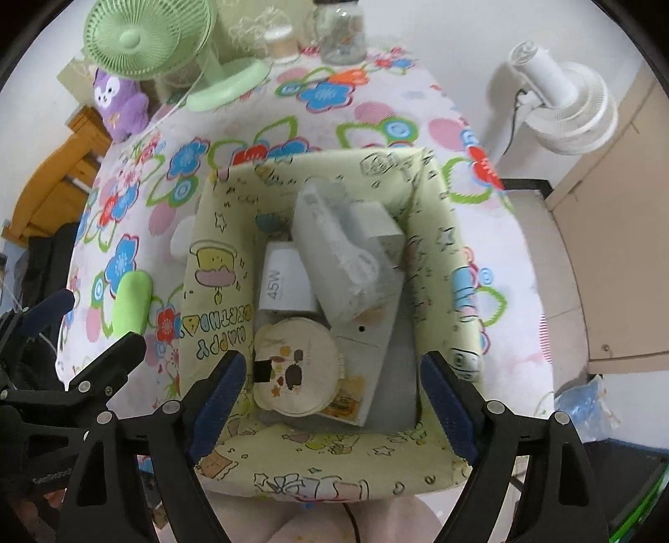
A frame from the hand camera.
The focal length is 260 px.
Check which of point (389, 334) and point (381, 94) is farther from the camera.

point (381, 94)

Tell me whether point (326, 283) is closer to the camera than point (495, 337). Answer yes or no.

yes

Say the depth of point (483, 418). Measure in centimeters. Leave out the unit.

6.5

